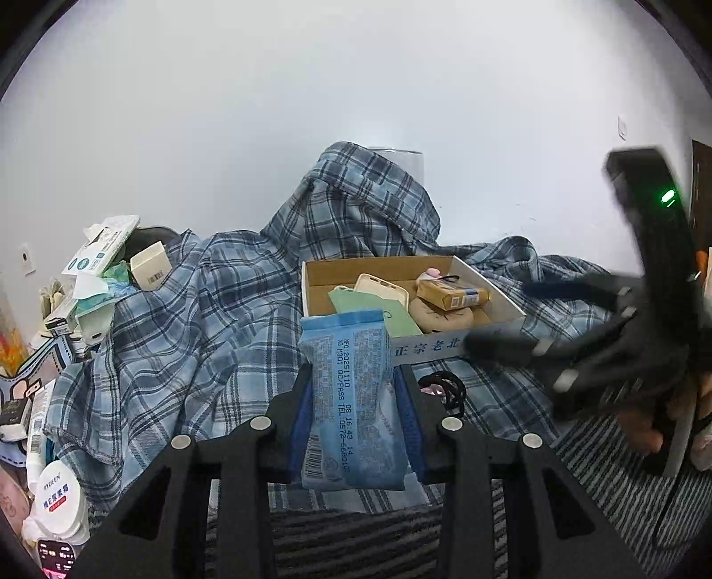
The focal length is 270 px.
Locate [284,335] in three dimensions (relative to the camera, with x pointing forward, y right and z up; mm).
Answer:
(268, -72, -35)

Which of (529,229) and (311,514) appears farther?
(529,229)

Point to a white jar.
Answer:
(60, 495)

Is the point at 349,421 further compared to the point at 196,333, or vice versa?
the point at 196,333

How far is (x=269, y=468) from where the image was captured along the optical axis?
6.2 cm

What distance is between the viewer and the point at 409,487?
0.500 ft

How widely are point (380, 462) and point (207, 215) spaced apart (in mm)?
527

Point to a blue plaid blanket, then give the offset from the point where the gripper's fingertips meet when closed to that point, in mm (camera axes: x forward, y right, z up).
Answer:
(200,321), offset (134, -170, 12)

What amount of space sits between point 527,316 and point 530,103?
0.594 meters

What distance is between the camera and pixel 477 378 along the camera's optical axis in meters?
0.242

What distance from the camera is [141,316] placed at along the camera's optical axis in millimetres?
253

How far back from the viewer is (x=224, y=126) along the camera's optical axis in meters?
0.387

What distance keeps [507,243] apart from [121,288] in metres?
0.581

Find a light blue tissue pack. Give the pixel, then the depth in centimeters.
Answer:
[351,401], 10.1 centimeters

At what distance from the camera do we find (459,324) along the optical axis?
0.971ft

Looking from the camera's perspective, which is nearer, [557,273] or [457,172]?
[557,273]

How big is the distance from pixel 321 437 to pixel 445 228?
1.938 ft

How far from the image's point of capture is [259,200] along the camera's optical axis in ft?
1.569

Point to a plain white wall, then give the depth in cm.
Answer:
(356,89), 40.8 cm

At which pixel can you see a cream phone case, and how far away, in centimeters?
(382,287), 37.4 centimeters

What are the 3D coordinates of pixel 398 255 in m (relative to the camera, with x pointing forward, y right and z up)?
(0.429, 0.067, 0.071)

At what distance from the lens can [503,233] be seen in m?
0.642

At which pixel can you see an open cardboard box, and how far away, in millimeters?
[495, 294], 326 millimeters
